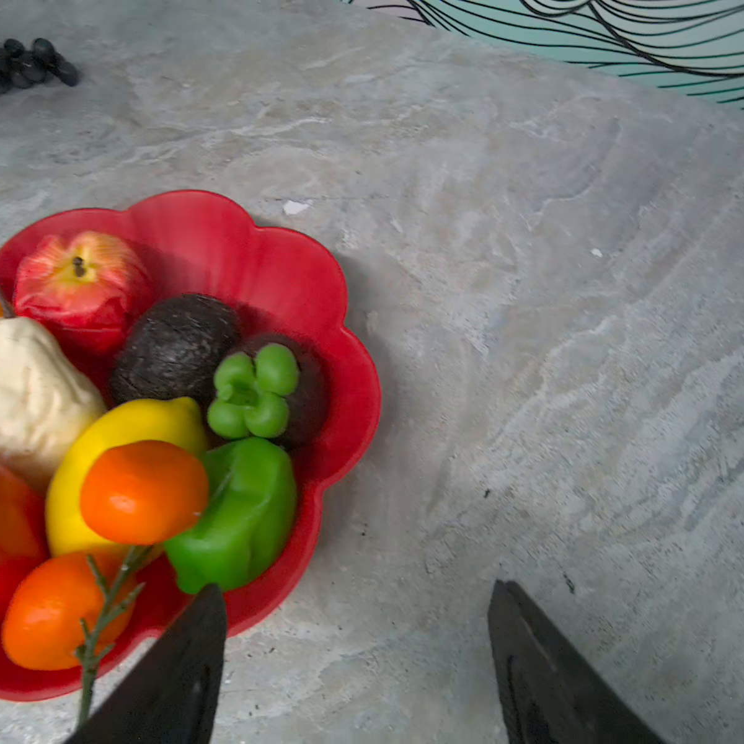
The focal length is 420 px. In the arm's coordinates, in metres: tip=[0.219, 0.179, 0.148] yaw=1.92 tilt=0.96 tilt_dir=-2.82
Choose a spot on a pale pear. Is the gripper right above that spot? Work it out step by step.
Pale pear: pixel (19, 393)
Going straight down, the gripper lands at: (341, 607)
Gap right in the image ≈ -0.148 m
Gap up in the image ≈ 0.081 m
Image right, in the arm's axes = (cos(yaw), sin(yaw)) = (cos(1.92), sin(1.92)) = (-0.342, 0.940)
Image up, in the arm's axes = (-sin(yaw), cos(yaw)) = (-0.940, -0.342)
Move = gap right × image right + gap up × image up = -0.148 × (-0.342, 0.940) + 0.081 × (-0.940, -0.342) = (-0.026, -0.167) m
New position = tip + move = (0.219, 0.179) + (-0.026, -0.167) = (0.193, 0.012) m
Length of the move = √((-0.026)² + (-0.167)²) = 0.169 m
Lined up (within 0.02 m)? 0.169 ≥ 0.02, so no
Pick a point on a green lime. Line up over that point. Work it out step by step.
Green lime: pixel (240, 515)
Going straight down, the gripper lands at: (341, 607)
Gap right in the image ≈ -0.043 m
Gap up in the image ≈ 0.032 m
Image right, in the arm's axes = (cos(yaw), sin(yaw)) = (cos(1.92), sin(1.92)) = (-0.342, 0.940)
Image up, in the arm's axes = (-sin(yaw), cos(yaw)) = (-0.940, -0.342)
Move = gap right × image right + gap up × image up = -0.043 × (-0.342, 0.940) + 0.032 × (-0.940, -0.342) = (-0.015, -0.051) m
New position = tip + move = (0.219, 0.179) + (-0.015, -0.051) = (0.204, 0.128) m
Length of the move = √((-0.015)² + (-0.051)²) = 0.053 m
Lined up before the move (within 0.02 m)? 0.053 ≥ 0.02, so no
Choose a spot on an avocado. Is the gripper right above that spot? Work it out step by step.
Avocado: pixel (174, 348)
Going straight down, the gripper lands at: (341, 607)
Gap right in the image ≈ -0.090 m
Gap up in the image ≈ 0.113 m
Image right, in the arm's axes = (cos(yaw), sin(yaw)) = (cos(1.92), sin(1.92)) = (-0.342, 0.940)
Image up, in the arm's axes = (-sin(yaw), cos(yaw)) = (-0.940, -0.342)
Move = gap right × image right + gap up × image up = -0.090 × (-0.342, 0.940) + 0.113 × (-0.940, -0.342) = (-0.075, -0.123) m
New position = tip + move = (0.219, 0.179) + (-0.075, -0.123) = (0.144, 0.056) m
Length of the move = √((-0.075)² + (-0.123)²) = 0.144 m
Lined up (within 0.02 m)? 0.144 ≥ 0.02, so no
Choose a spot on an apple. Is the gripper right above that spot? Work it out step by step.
Apple: pixel (80, 284)
Going straight down, the gripper lands at: (341, 607)
Gap right in the image ≈ -0.139 m
Gap up in the image ≈ 0.139 m
Image right, in the arm's axes = (cos(yaw), sin(yaw)) = (cos(1.92), sin(1.92)) = (-0.342, 0.940)
Image up, in the arm's axes = (-sin(yaw), cos(yaw)) = (-0.940, -0.342)
Move = gap right × image right + gap up × image up = -0.139 × (-0.342, 0.940) + 0.139 × (-0.940, -0.342) = (-0.083, -0.178) m
New position = tip + move = (0.219, 0.179) + (-0.083, -0.178) = (0.136, 0.001) m
Length of the move = √((-0.083)² + (-0.178)²) = 0.196 m
Lined up (within 0.02 m)? 0.196 ≥ 0.02, so no
